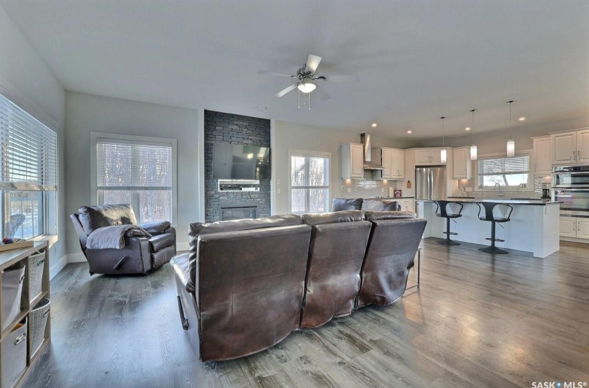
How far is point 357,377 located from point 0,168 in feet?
10.8

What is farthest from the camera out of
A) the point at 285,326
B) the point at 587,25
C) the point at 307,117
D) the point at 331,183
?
the point at 331,183

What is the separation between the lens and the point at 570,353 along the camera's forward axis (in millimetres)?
1890

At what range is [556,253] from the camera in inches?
188

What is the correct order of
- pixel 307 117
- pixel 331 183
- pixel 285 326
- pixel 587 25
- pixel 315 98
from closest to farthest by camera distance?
pixel 285 326 < pixel 587 25 < pixel 315 98 < pixel 307 117 < pixel 331 183

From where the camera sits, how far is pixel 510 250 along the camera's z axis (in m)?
4.96

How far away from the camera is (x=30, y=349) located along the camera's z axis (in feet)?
5.75

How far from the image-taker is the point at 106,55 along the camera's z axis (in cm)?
309

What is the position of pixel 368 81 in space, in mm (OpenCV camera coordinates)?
(1078, -1630, 3891)

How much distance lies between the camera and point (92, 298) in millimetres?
2887

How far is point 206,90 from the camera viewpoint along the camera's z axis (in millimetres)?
4199

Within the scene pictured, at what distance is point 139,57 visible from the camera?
3.14 metres

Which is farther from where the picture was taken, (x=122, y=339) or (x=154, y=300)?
(x=154, y=300)

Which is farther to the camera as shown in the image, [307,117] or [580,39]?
[307,117]

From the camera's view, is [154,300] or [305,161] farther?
[305,161]

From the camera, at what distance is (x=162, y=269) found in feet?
13.1

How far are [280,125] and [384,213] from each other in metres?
4.39

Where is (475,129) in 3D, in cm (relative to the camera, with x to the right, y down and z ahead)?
(480, -171, 715)

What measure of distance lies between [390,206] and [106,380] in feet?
12.1

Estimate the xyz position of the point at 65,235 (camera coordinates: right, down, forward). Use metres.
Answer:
(-3.63, 0.66, 4.26)

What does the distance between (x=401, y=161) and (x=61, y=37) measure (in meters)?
7.97

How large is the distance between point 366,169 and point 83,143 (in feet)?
21.2

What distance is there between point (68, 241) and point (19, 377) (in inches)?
134
